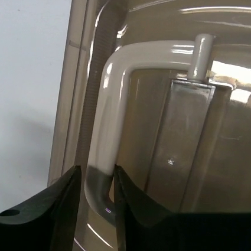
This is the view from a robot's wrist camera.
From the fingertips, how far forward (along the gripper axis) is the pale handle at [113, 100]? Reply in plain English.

Measured along the approach axis, the fingertips are short of the pale handle at [113, 100] by 2.3 centimetres.

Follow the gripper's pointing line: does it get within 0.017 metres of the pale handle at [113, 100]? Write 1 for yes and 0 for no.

0

